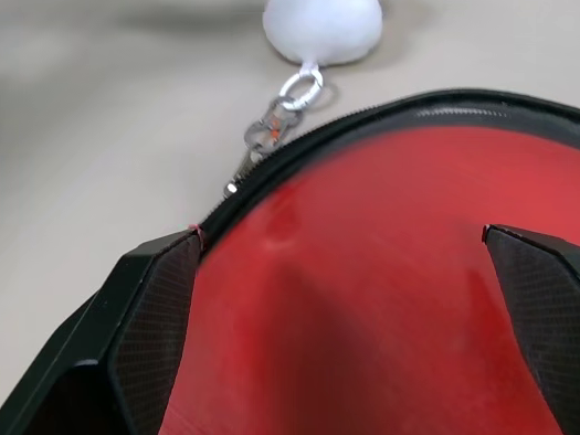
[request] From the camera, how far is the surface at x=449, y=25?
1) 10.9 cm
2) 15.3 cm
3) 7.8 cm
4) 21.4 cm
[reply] 4
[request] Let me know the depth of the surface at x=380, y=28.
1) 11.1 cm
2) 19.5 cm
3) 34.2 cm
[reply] 2
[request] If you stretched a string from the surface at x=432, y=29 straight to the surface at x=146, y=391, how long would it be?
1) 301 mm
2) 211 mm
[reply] 2
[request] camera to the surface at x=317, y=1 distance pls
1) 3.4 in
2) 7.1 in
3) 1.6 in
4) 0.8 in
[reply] 2
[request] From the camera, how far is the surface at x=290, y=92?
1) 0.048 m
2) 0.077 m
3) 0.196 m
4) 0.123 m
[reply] 3
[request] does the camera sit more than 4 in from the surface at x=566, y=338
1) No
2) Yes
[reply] 1
